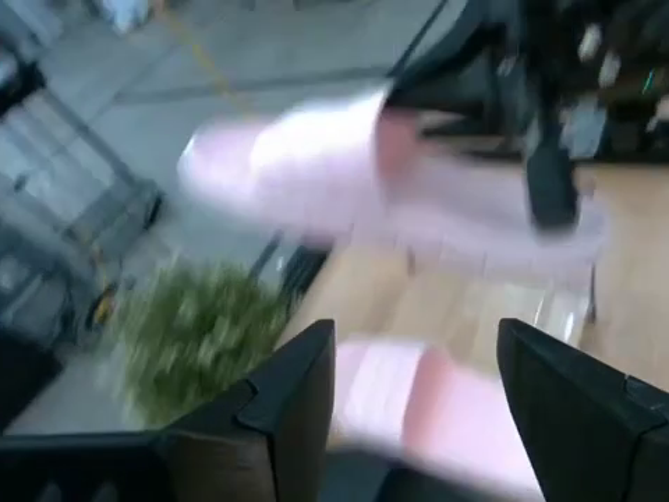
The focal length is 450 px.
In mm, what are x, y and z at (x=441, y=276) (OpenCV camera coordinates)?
(121, 29, 501)

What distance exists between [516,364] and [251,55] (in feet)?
13.743

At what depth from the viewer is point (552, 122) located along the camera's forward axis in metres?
0.203

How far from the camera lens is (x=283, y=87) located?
3.190m

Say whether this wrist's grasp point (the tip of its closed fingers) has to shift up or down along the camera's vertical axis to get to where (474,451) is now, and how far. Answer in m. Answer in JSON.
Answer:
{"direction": "down", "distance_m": 0.139}

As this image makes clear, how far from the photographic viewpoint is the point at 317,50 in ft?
11.019

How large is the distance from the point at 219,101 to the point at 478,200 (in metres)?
3.601

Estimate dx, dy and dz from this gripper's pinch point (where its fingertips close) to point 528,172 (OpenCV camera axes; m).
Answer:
(0.067, -0.055, 0.086)

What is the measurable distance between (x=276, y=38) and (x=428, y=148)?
4040 mm

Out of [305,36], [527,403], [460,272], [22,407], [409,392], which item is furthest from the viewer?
[305,36]

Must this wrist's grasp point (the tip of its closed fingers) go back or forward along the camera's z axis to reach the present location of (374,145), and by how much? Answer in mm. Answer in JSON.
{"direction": "forward", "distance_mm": 117}

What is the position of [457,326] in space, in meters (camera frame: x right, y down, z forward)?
(0.127, 0.078, 0.452)

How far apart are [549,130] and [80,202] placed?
321.6 cm

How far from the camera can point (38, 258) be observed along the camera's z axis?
98.80 inches

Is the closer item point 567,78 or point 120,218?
point 567,78

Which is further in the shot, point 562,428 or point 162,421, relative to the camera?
point 162,421

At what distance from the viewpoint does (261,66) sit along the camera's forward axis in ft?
11.847

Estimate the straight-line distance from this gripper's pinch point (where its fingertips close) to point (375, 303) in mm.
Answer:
475

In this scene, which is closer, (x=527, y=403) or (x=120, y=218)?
(x=527, y=403)

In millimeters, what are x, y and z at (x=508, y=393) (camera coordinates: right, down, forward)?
(38, 31, 95)

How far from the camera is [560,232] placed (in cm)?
20.9

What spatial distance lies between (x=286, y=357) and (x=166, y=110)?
13.884ft

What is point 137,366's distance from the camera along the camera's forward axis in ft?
1.293

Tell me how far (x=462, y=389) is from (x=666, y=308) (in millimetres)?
224

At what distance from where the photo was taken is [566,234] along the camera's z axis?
0.218 meters

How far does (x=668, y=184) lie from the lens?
1.632ft

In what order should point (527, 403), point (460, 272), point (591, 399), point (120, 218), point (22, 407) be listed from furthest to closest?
point (120, 218)
point (22, 407)
point (460, 272)
point (527, 403)
point (591, 399)
